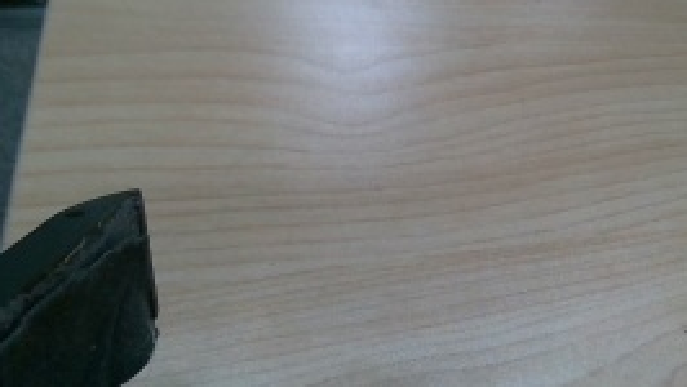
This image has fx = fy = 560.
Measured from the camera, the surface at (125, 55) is 0.174 meters away.
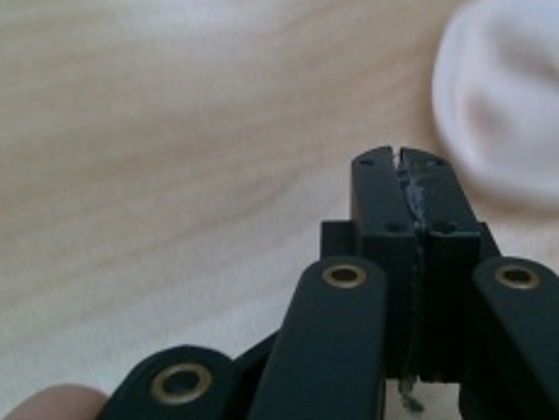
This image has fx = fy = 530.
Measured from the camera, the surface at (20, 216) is 0.123 meters away.
